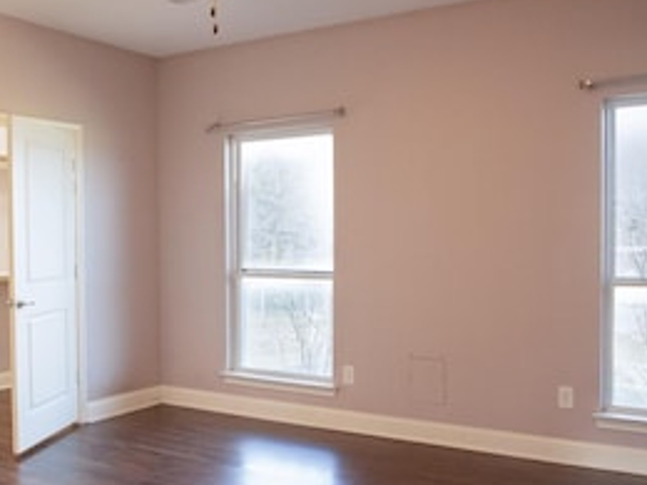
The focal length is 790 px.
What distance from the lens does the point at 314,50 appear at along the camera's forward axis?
5551 mm

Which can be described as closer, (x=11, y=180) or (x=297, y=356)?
(x=11, y=180)

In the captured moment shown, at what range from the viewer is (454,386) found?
513 cm

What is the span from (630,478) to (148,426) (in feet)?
9.71

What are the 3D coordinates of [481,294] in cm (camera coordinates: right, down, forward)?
(93, 32, 505)

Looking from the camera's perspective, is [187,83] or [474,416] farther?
[187,83]

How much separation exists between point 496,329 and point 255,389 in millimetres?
1826

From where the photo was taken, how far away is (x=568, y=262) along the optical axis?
482 centimetres

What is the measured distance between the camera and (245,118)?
19.1ft

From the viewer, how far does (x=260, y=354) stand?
5.91m

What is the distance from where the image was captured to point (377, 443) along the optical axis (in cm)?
514

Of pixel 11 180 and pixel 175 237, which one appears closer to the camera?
pixel 11 180

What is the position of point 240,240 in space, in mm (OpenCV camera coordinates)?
(-650, -16, 5954)

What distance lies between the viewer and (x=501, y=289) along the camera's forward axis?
16.4 ft

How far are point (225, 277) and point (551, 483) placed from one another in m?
2.66

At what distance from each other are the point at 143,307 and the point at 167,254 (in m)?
0.47

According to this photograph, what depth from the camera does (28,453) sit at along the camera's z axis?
4558 millimetres

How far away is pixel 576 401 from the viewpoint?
481cm

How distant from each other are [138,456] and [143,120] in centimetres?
268

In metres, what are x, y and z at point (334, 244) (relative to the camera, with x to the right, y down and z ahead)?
(0.05, 0.02, 5.52)

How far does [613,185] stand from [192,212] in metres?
2.92
